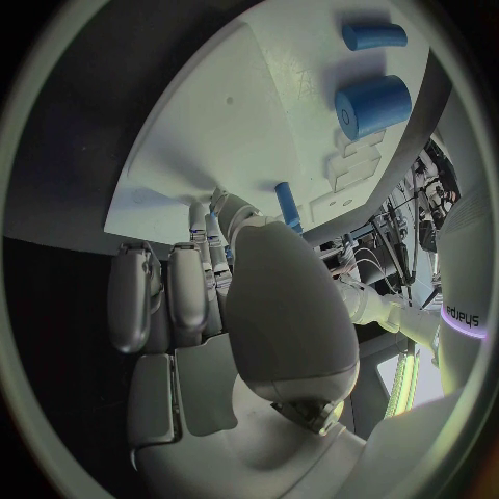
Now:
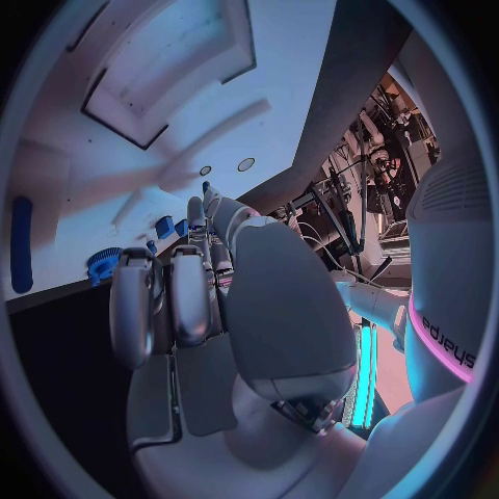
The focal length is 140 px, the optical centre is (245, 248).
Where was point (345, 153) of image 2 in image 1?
[402, 186]
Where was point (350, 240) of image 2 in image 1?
[403, 271]
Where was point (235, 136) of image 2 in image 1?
[350, 190]
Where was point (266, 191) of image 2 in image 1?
[344, 219]
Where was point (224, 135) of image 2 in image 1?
[347, 189]
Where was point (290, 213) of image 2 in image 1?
[347, 244]
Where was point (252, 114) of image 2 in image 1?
[359, 182]
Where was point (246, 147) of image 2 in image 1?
[351, 194]
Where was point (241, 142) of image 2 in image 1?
[350, 192]
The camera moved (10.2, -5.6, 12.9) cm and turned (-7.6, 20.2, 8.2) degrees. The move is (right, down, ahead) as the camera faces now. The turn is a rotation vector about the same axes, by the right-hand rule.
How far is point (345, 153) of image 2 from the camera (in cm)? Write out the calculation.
Match in image 1: (402, 186)
Lens distortion: too large to triangulate
Depth ≈ 215.5 cm
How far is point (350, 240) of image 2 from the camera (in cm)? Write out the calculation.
Match in image 1: (403, 271)
Lens distortion: too large to triangulate
Depth ≈ 59.6 cm
